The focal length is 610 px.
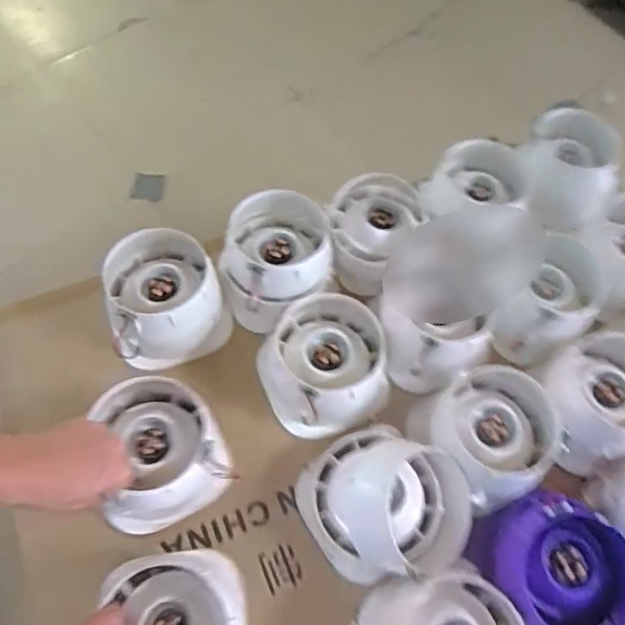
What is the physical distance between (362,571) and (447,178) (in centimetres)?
49.5

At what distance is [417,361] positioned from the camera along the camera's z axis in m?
0.680

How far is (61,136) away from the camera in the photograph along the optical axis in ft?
5.519

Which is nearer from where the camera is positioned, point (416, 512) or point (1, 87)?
point (416, 512)

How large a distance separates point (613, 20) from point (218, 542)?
195.9 centimetres

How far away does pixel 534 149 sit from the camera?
0.821 metres

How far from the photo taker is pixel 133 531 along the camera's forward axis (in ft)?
2.034

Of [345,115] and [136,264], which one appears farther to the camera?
[345,115]

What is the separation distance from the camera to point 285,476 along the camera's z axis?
68.7 cm

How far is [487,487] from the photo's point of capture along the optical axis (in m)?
0.628

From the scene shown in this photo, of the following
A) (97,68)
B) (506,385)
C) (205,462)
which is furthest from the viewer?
(97,68)

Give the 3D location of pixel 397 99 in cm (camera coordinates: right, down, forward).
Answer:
(25.3, -62.9, 180.8)

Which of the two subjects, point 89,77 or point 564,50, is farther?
point 564,50

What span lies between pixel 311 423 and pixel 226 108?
4.050 ft

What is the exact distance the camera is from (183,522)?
633 mm

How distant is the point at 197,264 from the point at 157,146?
109.0 centimetres

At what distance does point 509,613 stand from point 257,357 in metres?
0.355

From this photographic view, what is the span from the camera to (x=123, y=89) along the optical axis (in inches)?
64.27

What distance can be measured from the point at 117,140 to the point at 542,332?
1.371 m

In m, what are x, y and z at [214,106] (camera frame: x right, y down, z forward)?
(-0.267, -0.563, 1.670)

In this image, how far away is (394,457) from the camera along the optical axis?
1.941ft

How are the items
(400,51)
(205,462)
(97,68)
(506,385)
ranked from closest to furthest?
(205,462)
(506,385)
(97,68)
(400,51)

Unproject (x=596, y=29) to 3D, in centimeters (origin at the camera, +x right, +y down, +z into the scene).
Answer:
(83.8, -83.6, 180.6)
